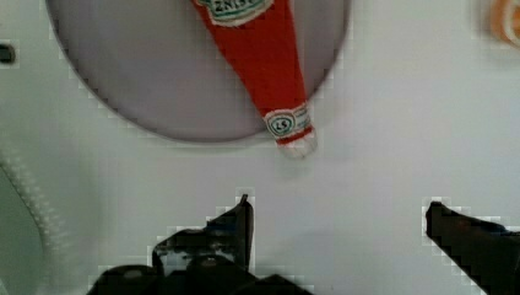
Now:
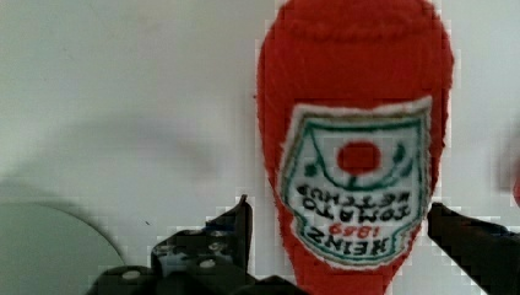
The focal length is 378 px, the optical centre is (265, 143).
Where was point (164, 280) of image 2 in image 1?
on the gripper
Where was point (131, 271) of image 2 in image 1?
on the gripper
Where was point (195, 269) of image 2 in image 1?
on the gripper
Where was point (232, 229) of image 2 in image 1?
on the gripper
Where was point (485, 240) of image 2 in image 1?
on the gripper
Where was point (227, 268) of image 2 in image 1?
on the gripper
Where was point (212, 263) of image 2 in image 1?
on the gripper
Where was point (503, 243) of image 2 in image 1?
on the gripper
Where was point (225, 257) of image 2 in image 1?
on the gripper
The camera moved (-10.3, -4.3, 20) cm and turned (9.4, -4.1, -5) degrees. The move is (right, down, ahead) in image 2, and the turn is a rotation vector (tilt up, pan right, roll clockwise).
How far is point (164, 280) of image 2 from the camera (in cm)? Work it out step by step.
Match in image 1: it moves with the camera, so can't triangulate
Depth ~ 10.0 cm
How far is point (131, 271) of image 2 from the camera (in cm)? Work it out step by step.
Match in image 1: it moves with the camera, so can't triangulate
Depth ~ 9.5 cm
